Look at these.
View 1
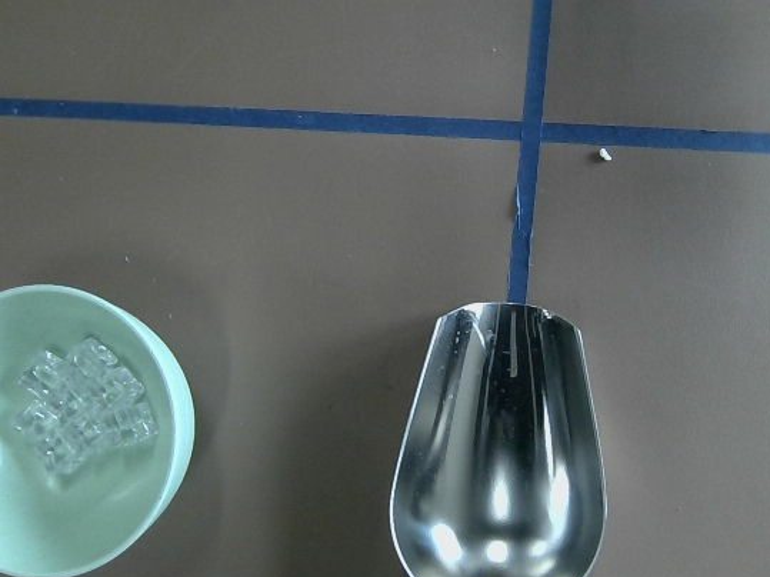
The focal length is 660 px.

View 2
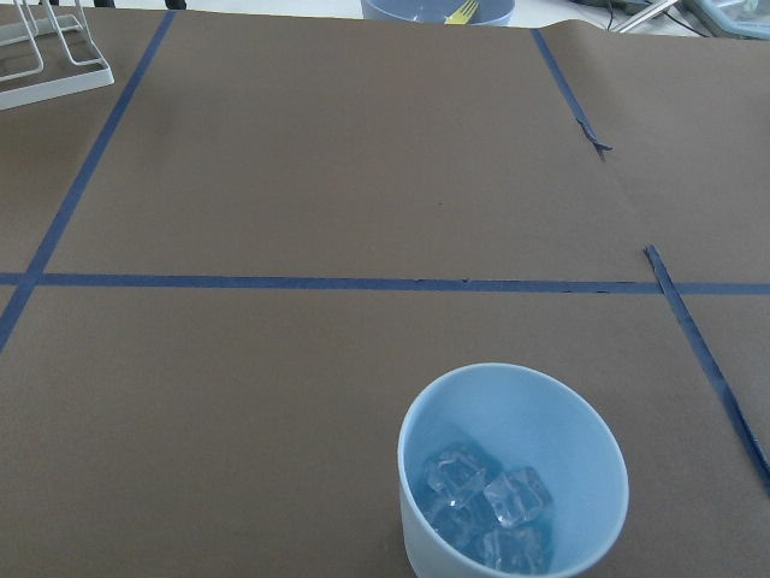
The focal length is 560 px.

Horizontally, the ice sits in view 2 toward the right.
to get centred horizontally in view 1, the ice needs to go right.
